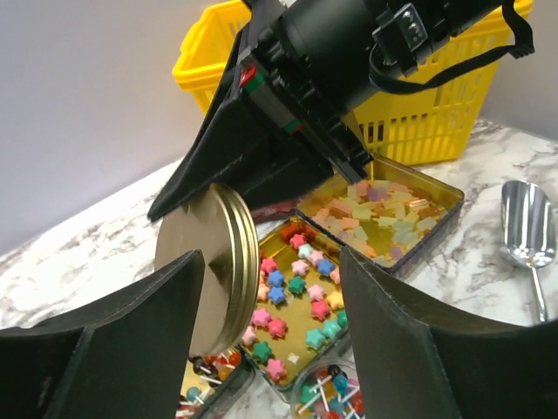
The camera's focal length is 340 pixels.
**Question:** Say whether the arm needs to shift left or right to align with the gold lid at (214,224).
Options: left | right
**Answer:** left

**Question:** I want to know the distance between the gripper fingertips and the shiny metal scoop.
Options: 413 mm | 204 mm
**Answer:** 413 mm

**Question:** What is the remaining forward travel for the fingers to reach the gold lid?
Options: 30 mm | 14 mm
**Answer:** 14 mm

